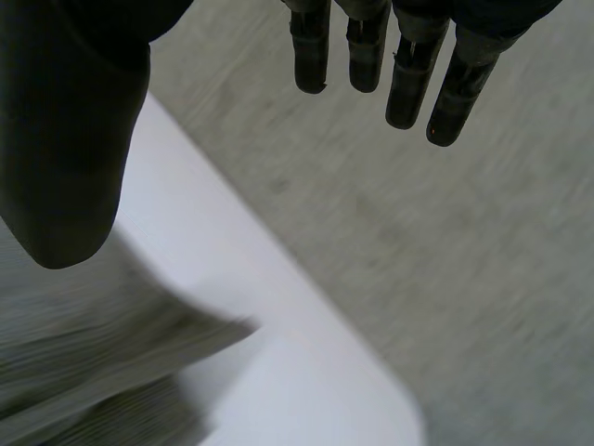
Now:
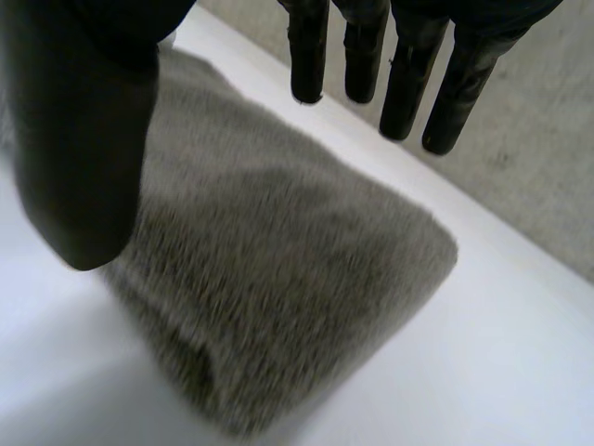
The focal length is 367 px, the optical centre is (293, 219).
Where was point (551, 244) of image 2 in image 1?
[305, 263]
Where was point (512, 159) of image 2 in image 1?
[287, 186]
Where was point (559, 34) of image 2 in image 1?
[330, 91]
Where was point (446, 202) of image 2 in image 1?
[223, 213]
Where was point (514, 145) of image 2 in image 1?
[290, 174]
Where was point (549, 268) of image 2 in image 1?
[295, 283]
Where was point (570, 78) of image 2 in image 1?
[333, 129]
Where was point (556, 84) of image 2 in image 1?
[324, 130]
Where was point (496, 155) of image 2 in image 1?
[275, 179]
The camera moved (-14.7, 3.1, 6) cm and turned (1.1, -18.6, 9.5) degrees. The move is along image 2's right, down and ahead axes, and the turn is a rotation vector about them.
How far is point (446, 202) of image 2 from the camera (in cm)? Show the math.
In image 1: (223, 213)
Lens distortion: small
Without the rotation = (223, 213) rotated by (-1.1, 18.6, -9.5) degrees = (343, 222)
Parallax in x = 343 - 446 = -103 px
Pixels from centre = 343 - 293 = 50 px
Depth = (focal length * move right - pixels from centre * move ahead) / parallax = (367 * (-14.7) - 50 * 6) / (-103) = (-5394.9 - 300) / (-103) = -5694.9 / (-103) = 55.3 cm
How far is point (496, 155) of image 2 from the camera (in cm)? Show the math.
In image 1: (275, 179)
Lens distortion: small
Without the rotation = (275, 179) rotated by (-1.1, 18.6, -9.5) degrees = (390, 178)
Parallax in x = 390 - 496 = -106 px
Pixels from centre = 390 - 293 = 97 px
Depth = (focal length * move right - pixels from centre * move ahead) / parallax = (367 * (-14.7) - 97 * 6) / (-106) = (-5394.9 - 582) / (-106) = -5976.9 / (-106) = 56.4 cm
